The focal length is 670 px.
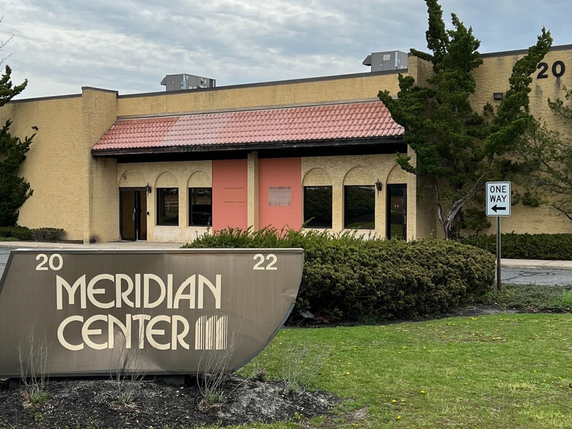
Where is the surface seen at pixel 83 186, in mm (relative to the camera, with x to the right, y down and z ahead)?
(-8720, -1194, 28712)

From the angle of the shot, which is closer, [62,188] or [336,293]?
[336,293]

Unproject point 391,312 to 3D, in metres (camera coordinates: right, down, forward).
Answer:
(1.66, 1.54, 10.50)

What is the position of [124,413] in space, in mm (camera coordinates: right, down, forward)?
(-1275, 1567, 5258)

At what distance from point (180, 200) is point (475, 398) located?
2323 cm

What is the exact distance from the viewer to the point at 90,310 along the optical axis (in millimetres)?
5863

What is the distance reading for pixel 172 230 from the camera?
28378 millimetres

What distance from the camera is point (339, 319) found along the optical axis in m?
10.3

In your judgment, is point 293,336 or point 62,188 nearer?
point 293,336

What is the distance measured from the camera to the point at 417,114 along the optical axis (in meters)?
21.3

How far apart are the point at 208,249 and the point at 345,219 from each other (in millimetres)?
19147

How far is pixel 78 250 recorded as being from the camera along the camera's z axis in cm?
583

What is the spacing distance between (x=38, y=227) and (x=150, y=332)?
87.4 ft

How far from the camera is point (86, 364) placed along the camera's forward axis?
5812mm

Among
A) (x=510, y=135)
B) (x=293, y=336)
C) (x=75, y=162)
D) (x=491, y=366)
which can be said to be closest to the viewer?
(x=491, y=366)

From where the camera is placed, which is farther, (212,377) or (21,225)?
(21,225)

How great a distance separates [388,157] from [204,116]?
8188mm

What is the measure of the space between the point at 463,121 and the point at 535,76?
305 cm

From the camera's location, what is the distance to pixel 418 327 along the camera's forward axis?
9638 mm

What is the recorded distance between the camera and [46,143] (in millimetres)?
30112

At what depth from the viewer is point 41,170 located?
99.7 feet

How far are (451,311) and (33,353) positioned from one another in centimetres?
730

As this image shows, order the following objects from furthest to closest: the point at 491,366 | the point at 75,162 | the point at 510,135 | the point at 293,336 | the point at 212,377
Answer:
the point at 75,162 > the point at 510,135 > the point at 293,336 > the point at 491,366 > the point at 212,377
